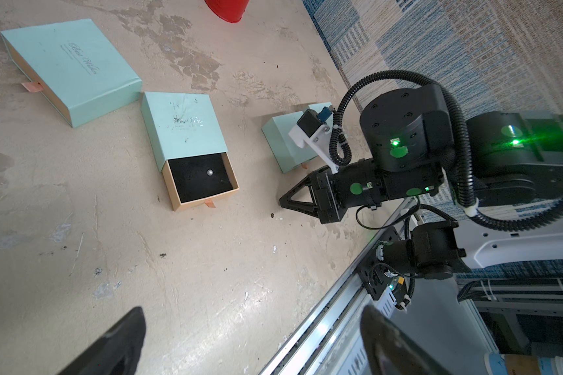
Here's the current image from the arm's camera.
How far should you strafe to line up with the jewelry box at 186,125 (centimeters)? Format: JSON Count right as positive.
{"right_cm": -8.7}
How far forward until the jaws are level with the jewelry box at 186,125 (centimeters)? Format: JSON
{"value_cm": 22.2}
